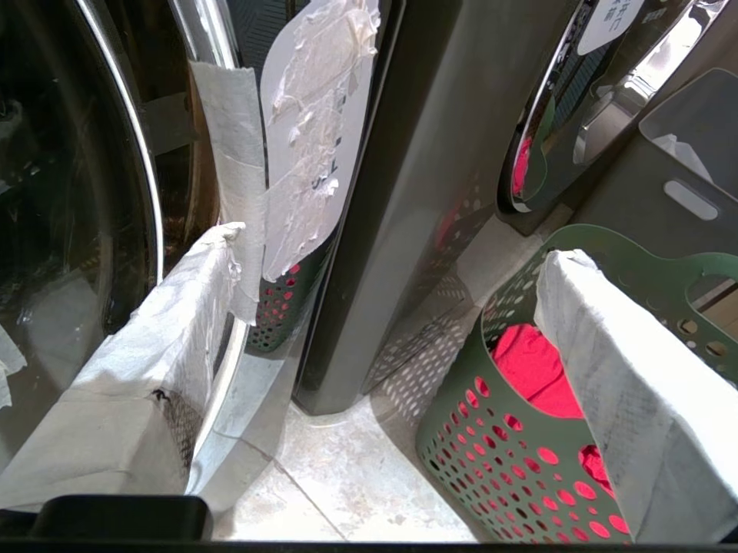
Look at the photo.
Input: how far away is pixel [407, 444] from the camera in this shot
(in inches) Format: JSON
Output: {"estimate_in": 27.2}
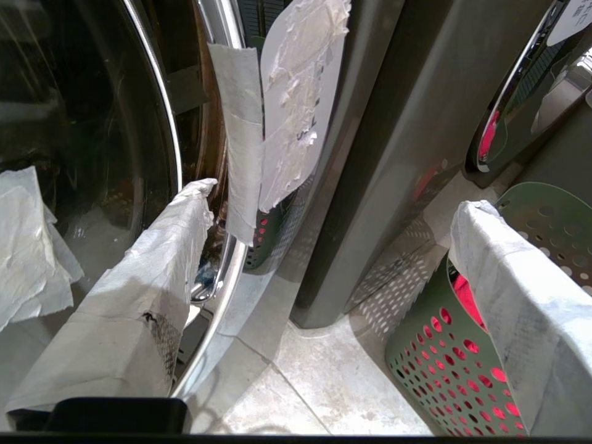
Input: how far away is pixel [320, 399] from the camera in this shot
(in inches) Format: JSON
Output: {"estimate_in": 24.8}
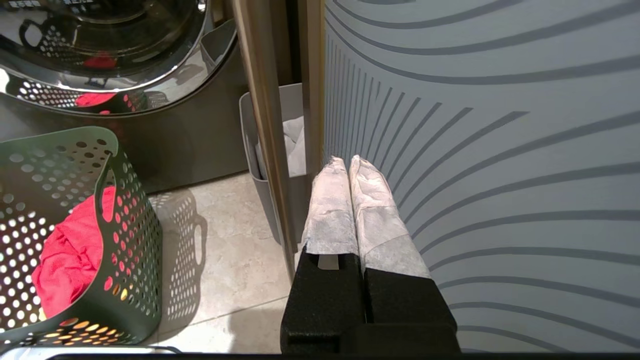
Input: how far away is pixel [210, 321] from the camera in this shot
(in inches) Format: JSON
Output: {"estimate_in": 27.7}
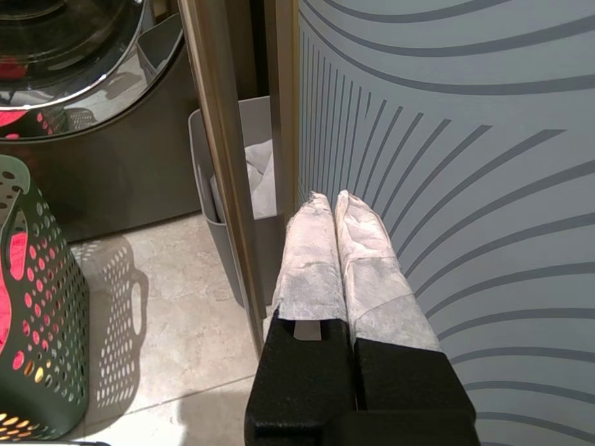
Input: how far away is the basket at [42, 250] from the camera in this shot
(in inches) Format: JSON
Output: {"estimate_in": 23.9}
